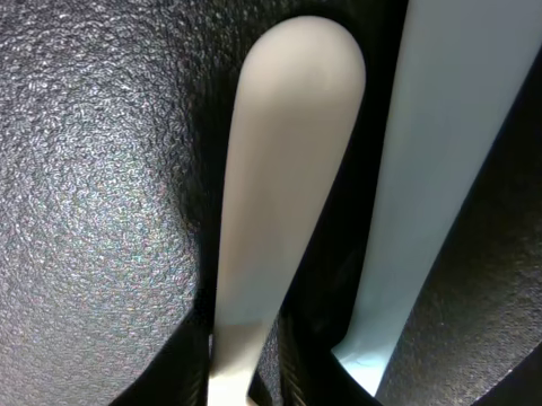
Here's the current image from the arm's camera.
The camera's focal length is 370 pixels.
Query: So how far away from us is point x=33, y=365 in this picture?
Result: From where the picture was taken, point x=33, y=365 is about 9.9 centimeters away.
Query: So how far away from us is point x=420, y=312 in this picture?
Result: From where the picture was taken, point x=420, y=312 is about 9.5 centimeters away.
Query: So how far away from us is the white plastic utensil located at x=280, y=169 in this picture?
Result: From where the picture was taken, the white plastic utensil located at x=280, y=169 is about 6.8 centimeters away.
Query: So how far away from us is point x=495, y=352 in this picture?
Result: From where the picture was taken, point x=495, y=352 is about 10.2 centimeters away.
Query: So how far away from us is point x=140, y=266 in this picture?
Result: From where the picture was taken, point x=140, y=266 is about 8.4 centimeters away.
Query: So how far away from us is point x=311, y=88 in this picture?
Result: From where the picture was taken, point x=311, y=88 is about 6.1 centimeters away.
